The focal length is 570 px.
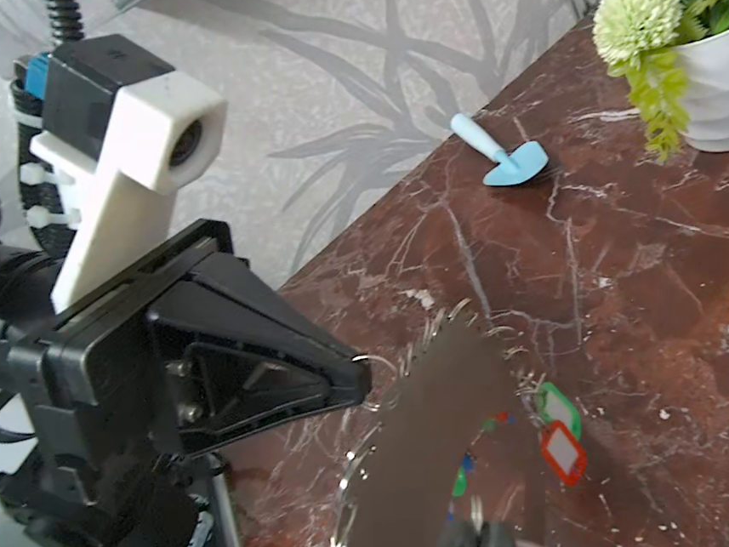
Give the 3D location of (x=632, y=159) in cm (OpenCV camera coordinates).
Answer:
(26.2, -10.4, 51.6)

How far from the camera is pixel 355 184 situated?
83.0 cm

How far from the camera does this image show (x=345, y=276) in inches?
26.92

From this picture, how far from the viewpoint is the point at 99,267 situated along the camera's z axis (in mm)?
230

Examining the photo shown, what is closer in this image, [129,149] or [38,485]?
[129,149]

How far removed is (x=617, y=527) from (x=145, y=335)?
10.74 inches

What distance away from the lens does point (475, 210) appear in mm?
619

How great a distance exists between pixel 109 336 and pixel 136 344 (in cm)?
1.3

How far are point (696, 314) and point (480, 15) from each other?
0.575 m

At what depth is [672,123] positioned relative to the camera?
367mm

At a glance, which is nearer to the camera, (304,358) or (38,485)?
(304,358)

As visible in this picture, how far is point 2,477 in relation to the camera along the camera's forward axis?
0.440 metres

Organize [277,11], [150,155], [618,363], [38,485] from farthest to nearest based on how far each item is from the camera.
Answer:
[277,11], [38,485], [618,363], [150,155]

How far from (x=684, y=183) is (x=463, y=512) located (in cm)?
36.7

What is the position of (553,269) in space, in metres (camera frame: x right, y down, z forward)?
(0.169, -0.004, 0.489)

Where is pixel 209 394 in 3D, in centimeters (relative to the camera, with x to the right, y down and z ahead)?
(-5.7, 4.3, 24.6)

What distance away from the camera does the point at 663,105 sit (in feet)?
1.208

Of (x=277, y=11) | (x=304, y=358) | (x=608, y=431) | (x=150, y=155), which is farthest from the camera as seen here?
(x=277, y=11)

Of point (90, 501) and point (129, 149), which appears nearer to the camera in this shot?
point (129, 149)

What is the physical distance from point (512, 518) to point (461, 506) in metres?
0.084

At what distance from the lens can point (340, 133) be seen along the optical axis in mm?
797

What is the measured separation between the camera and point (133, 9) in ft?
2.197
